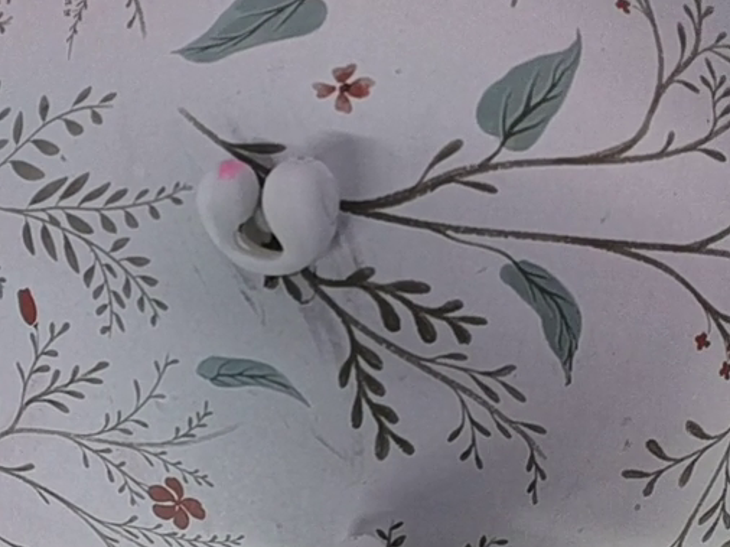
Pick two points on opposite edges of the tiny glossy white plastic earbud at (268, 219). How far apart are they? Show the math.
Real size ≈ 1.9 cm
Opposite edges: (267, 175), (271, 274)
Size in the image = √((271 - 267)² + (274 - 175)²) = 99 px
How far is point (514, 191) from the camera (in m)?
0.09
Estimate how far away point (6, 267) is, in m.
0.11
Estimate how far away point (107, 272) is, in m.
0.10
